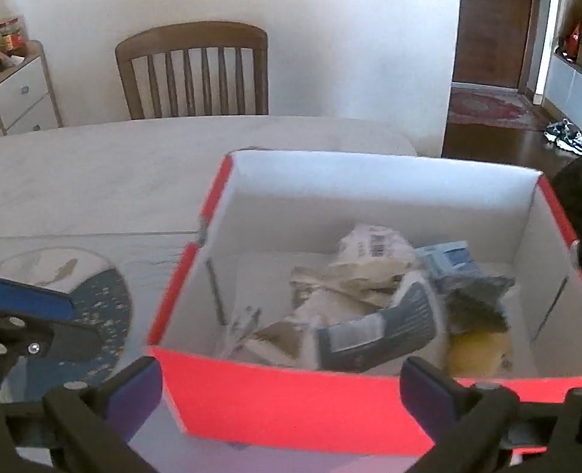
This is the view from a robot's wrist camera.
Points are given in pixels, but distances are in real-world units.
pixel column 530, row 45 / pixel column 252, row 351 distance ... 316cm
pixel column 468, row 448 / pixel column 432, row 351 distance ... 23cm
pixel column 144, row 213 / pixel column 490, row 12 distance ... 292cm
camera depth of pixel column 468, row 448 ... 7cm
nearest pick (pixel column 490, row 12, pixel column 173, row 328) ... pixel column 173, row 328
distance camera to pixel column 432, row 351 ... 29cm
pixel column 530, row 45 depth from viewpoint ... 258cm
